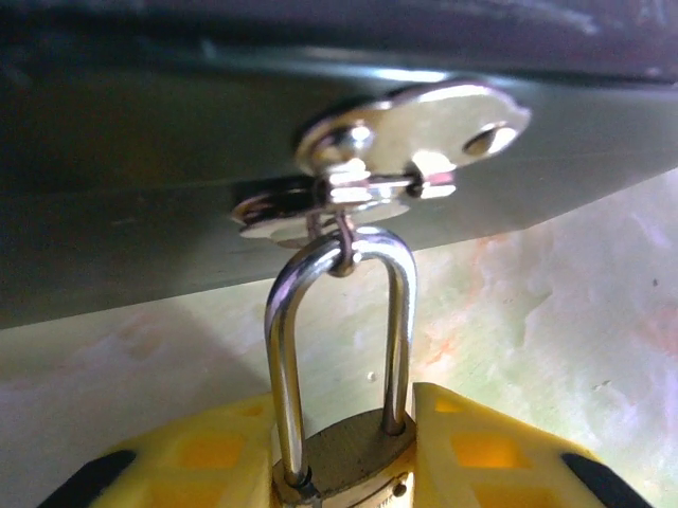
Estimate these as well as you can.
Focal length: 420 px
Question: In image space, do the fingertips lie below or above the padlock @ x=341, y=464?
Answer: In the photo, the fingertips are above the padlock @ x=341, y=464.

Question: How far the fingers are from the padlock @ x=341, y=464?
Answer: I estimate 21mm.

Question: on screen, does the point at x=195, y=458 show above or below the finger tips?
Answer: In the image, the point at x=195, y=458 is below the finger tips.

